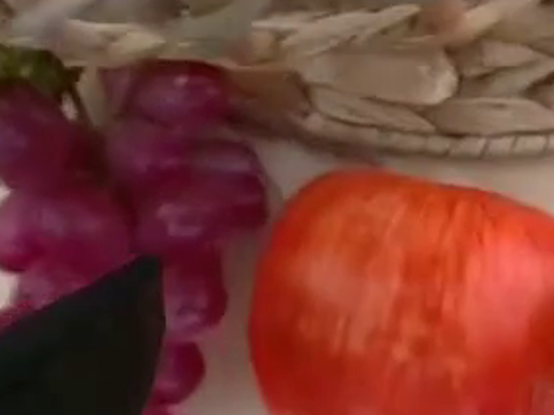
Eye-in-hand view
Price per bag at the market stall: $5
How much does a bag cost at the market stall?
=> $5 per bag
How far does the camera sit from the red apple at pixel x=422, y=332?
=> ~4.1 inches
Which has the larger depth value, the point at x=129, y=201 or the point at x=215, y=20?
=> the point at x=129, y=201
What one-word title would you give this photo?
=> Fruit
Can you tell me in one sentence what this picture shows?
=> A close-up of a large red fruit next to a bunch of purple grapes, with something woven from straw-like material behind them and a dark gripper part at the lower left.
